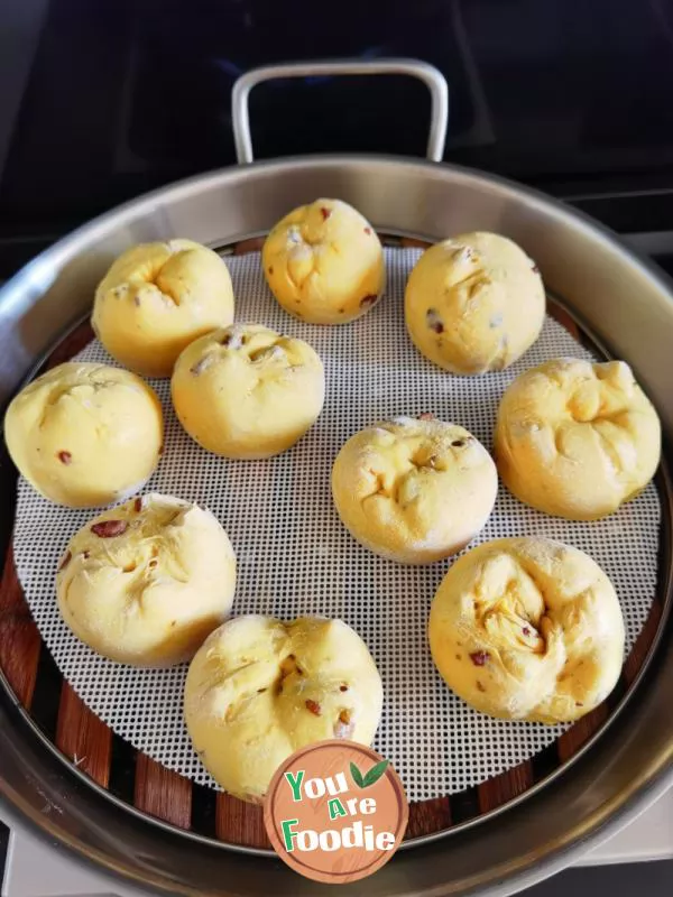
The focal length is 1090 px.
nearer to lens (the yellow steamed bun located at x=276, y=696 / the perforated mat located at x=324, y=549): the yellow steamed bun
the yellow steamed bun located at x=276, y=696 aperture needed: 6.8cm
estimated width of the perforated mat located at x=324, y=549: 25.8cm
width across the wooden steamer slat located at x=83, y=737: 2.0cm
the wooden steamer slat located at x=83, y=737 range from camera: 41.5cm
